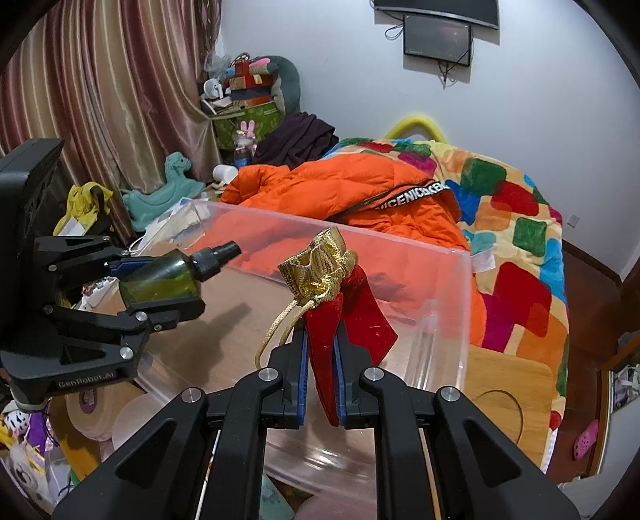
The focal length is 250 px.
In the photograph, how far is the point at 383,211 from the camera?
31.1 centimetres

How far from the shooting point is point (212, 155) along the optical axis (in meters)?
1.659

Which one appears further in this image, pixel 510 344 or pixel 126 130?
pixel 126 130

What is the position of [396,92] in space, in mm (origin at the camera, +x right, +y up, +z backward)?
(511, 1091, -1217)

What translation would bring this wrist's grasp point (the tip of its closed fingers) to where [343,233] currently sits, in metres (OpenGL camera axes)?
(0.019, 0.060, -0.049)

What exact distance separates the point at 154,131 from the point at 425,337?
1988 mm

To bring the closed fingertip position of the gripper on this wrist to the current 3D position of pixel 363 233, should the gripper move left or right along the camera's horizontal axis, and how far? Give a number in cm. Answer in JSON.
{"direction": "right", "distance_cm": 3.3}

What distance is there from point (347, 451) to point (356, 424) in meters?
0.110

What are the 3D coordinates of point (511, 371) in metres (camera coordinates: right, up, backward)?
(0.181, -0.098, -0.158)

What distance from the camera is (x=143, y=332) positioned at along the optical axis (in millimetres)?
107

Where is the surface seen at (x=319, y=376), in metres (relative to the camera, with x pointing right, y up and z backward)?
(0.002, -0.050, -0.103)

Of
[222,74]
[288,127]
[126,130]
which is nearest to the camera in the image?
[288,127]

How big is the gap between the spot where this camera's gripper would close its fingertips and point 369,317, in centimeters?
3.2

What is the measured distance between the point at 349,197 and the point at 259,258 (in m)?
0.135

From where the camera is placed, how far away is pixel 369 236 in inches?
6.75

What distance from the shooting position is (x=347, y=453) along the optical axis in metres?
0.135

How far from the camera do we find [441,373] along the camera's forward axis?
124mm

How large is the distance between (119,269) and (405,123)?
1669 millimetres

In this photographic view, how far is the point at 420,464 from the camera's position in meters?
0.039

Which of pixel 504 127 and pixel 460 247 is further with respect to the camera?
pixel 504 127

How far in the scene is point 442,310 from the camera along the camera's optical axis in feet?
0.556

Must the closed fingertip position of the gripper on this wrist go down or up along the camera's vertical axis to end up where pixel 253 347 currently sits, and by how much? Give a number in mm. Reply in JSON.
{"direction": "down", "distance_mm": 33}

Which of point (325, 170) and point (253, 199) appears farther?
point (253, 199)

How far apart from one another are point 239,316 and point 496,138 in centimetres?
168.4

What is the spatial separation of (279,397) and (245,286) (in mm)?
183

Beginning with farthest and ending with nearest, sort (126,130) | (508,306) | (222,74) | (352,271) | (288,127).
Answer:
(222,74), (126,130), (288,127), (508,306), (352,271)

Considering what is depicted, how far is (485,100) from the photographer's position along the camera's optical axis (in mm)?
943
